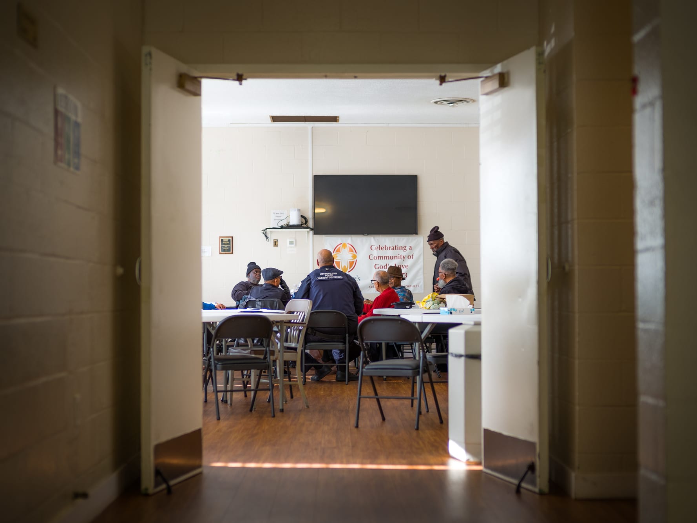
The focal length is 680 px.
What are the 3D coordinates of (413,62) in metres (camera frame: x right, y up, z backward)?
(0.34, 1.04, -3.56)

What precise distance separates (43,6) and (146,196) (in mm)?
951

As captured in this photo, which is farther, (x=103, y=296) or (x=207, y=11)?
(x=207, y=11)

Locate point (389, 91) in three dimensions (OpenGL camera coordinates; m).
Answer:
(0.45, 1.87, -7.46)

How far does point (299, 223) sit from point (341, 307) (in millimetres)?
2330

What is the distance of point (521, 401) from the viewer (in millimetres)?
3220

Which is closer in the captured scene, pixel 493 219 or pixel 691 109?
pixel 691 109

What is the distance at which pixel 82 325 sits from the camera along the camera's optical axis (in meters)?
2.77

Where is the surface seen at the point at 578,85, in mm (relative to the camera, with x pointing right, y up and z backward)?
(1073, 818, -3145)

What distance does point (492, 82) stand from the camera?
339 cm

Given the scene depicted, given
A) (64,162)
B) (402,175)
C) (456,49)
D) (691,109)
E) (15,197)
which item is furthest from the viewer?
(402,175)

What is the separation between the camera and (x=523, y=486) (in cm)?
320

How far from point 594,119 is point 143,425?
8.18 feet

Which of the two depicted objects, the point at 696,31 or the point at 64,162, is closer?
the point at 696,31

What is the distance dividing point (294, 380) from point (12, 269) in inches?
197

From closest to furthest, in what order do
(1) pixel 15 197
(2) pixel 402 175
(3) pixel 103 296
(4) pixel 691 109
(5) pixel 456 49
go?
(4) pixel 691 109, (1) pixel 15 197, (3) pixel 103 296, (5) pixel 456 49, (2) pixel 402 175

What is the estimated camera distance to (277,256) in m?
8.94

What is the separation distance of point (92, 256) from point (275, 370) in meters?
4.18

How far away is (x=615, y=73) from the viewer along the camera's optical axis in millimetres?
3146

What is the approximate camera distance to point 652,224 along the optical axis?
5.92ft

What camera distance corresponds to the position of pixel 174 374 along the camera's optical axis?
3.31 m

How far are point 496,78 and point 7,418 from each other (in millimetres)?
2580

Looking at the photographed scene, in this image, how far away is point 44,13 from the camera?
237cm
